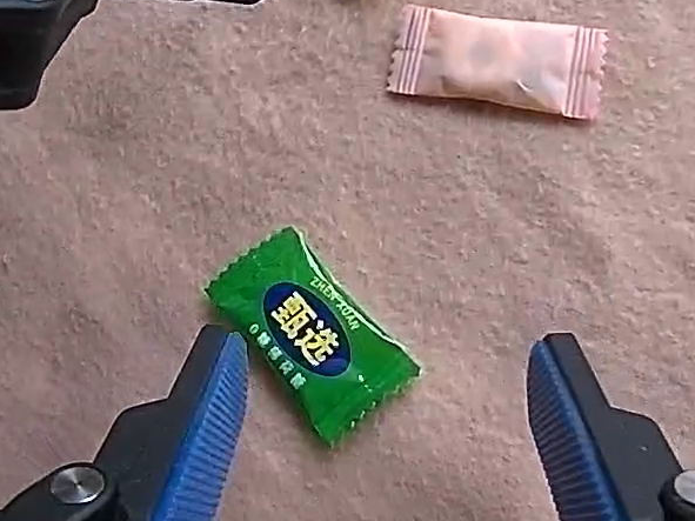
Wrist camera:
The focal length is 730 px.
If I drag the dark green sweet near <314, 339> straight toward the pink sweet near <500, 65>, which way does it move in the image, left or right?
right
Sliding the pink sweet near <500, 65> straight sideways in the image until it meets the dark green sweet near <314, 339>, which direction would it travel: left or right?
left
